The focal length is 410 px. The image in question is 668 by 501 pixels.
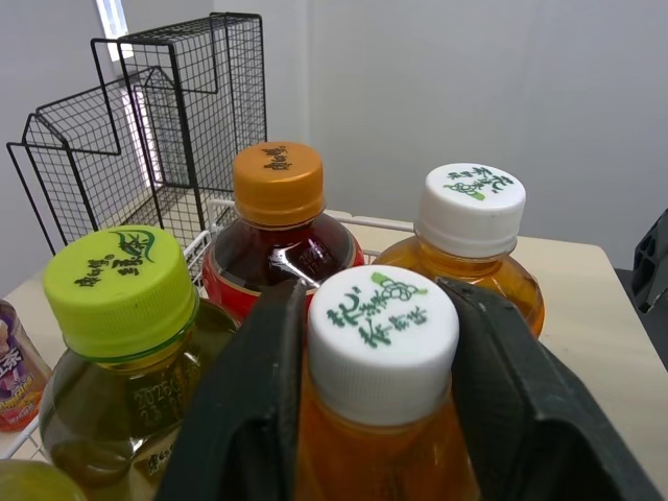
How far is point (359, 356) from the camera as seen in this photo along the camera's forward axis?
7.3cm

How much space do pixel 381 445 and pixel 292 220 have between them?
80 millimetres

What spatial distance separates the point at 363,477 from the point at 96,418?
0.223 feet

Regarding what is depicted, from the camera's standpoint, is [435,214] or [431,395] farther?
[435,214]

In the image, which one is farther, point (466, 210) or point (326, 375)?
point (466, 210)

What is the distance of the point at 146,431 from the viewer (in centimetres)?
10.4

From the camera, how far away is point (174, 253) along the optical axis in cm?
9.9

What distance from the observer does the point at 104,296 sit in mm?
86

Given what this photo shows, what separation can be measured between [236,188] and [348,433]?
0.089 metres

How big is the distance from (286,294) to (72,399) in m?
0.067

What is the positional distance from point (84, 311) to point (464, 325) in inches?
3.02

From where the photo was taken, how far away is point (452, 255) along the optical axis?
0.410 ft

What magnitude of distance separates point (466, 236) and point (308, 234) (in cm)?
5.7

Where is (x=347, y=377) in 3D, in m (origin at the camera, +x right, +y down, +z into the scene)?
(0.002, 0.023, 0.077)

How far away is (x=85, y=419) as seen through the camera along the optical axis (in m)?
0.104

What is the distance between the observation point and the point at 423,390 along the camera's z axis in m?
0.077

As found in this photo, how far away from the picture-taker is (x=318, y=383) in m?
0.084

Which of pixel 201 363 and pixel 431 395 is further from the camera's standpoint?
pixel 201 363

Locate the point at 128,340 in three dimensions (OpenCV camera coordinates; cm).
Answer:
(-4.6, 1.9, 9.1)

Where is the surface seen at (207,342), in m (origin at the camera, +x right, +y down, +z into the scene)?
(-0.035, 0.024, 0.112)

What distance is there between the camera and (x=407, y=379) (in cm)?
7.4
